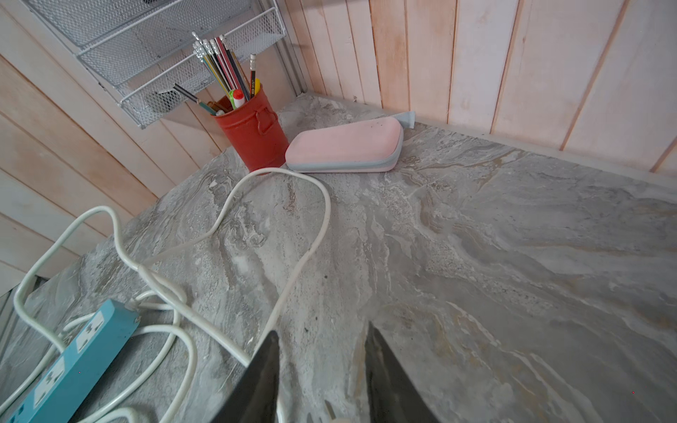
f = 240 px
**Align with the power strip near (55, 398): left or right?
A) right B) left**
B

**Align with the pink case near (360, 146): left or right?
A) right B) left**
A

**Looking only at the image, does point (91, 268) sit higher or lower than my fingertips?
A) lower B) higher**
B

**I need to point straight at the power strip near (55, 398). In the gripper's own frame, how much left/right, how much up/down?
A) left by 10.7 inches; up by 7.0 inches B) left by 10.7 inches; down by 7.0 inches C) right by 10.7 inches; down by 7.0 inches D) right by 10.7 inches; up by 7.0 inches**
B

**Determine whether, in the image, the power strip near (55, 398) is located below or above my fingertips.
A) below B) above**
A

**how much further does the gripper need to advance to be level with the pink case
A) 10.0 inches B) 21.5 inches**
A

